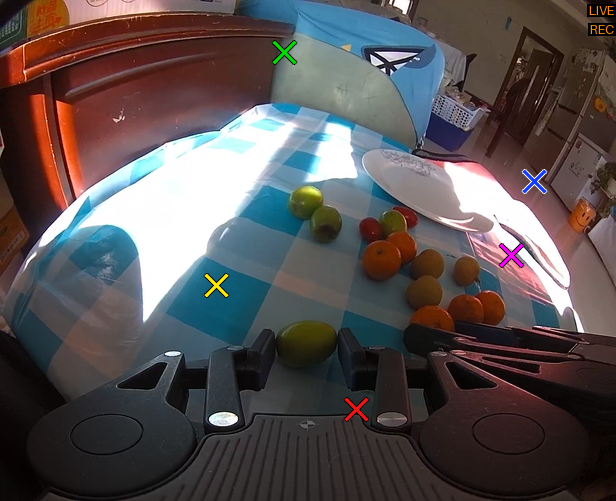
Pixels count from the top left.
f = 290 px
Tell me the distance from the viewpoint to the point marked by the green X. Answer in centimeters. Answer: 45.1
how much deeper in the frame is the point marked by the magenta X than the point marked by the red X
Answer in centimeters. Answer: 16.6
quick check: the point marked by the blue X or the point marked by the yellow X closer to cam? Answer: point marked by the yellow X
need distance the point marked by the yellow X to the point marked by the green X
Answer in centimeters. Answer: 50.2
